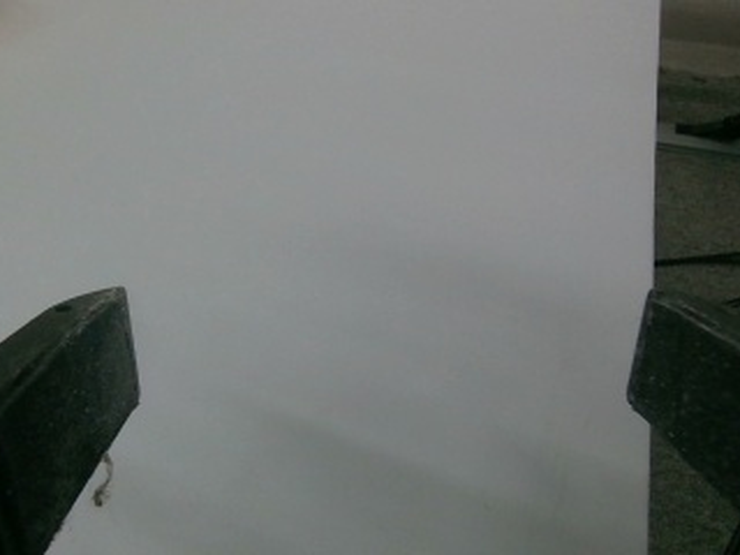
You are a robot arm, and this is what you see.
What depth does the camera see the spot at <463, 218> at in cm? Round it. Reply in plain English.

I'd estimate 17 cm.

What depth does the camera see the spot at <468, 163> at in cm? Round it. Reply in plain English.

I'd estimate 18 cm.

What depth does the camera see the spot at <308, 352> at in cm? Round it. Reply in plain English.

I'd estimate 14 cm.

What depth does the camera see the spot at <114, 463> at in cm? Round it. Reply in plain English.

I'd estimate 13 cm.

